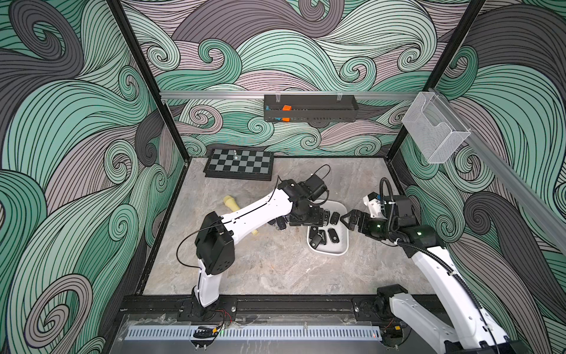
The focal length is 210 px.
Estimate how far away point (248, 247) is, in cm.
89.8
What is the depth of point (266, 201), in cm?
53.4
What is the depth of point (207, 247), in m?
0.499
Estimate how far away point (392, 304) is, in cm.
62.4
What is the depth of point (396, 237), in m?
0.543
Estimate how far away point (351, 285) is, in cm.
80.7
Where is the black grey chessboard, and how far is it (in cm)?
(237, 164), 115.4 cm
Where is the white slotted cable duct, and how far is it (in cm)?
(375, 332), 71.1 cm
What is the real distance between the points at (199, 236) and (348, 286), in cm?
60.5
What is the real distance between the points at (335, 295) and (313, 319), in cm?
12.4
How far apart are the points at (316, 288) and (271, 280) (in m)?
0.170
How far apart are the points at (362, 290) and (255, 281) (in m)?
0.399
